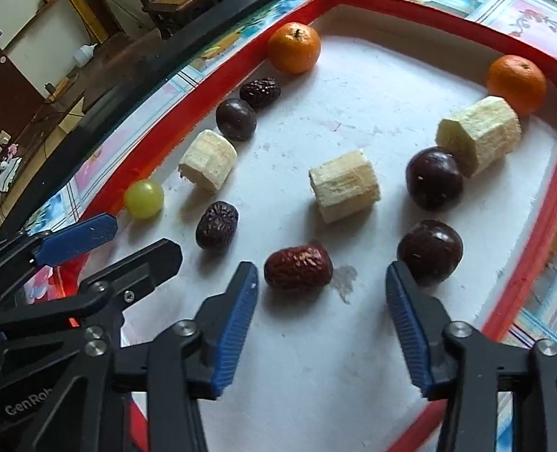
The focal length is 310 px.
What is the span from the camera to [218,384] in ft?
0.235

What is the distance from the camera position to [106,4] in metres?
1.257

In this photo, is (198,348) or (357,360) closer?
(198,348)

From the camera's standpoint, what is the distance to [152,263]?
13.0cm

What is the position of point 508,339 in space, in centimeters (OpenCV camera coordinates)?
(9.8, 5.4, 10.4)

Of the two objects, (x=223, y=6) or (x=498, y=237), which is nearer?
(x=498, y=237)

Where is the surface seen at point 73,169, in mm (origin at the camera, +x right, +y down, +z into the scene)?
(-200, -47, 253)

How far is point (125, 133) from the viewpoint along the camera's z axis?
243 mm

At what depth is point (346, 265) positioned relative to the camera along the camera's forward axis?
0.139 m

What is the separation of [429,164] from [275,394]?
0.122m

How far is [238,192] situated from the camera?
0.568ft

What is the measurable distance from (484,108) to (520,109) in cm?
3.7

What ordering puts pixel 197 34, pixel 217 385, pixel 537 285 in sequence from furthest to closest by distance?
pixel 197 34 → pixel 537 285 → pixel 217 385

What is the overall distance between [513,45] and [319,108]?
0.132 meters

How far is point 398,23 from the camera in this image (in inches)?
7.00

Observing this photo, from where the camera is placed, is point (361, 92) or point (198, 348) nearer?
point (198, 348)

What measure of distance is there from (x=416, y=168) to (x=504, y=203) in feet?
0.171

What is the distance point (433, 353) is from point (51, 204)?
1.012 feet

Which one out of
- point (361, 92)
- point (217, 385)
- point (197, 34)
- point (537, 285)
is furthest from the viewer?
point (197, 34)

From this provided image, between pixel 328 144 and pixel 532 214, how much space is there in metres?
0.116

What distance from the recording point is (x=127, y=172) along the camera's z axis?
0.180 metres

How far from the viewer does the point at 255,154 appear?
0.180 meters

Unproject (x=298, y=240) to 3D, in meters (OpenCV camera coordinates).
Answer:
(0.009, 0.007, 0.151)
